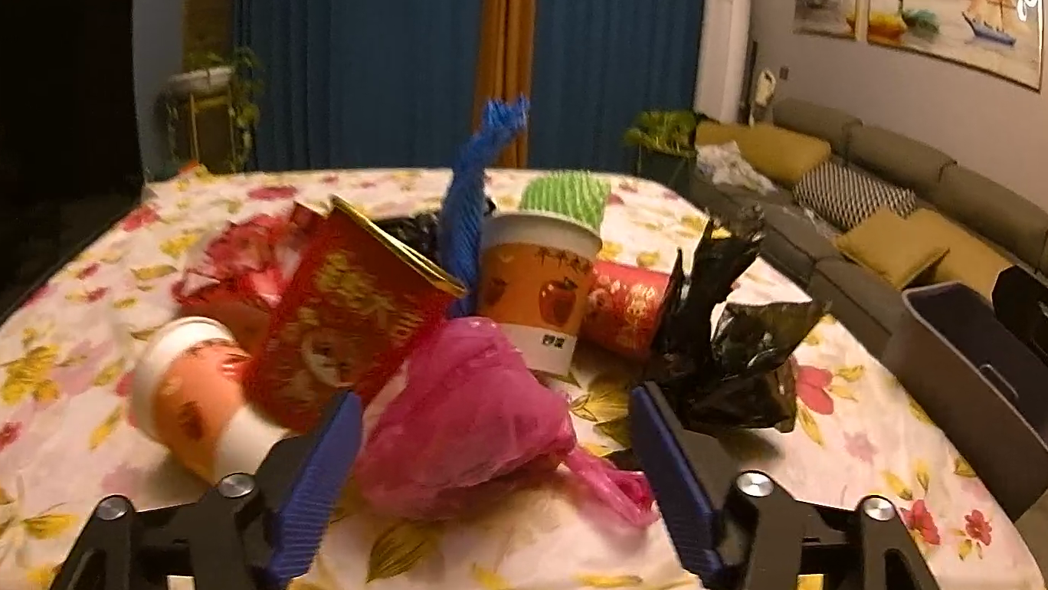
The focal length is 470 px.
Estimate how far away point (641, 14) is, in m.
2.814
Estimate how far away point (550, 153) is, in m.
3.193
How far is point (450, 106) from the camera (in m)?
2.968
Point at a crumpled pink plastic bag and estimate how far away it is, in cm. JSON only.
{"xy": [472, 417], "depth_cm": 15.9}
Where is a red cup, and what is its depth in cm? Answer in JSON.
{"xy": [624, 303], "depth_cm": 27.7}
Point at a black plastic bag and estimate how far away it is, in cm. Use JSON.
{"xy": [724, 355], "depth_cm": 20.2}
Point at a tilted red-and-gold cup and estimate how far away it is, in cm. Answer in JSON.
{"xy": [340, 326], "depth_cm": 16.7}
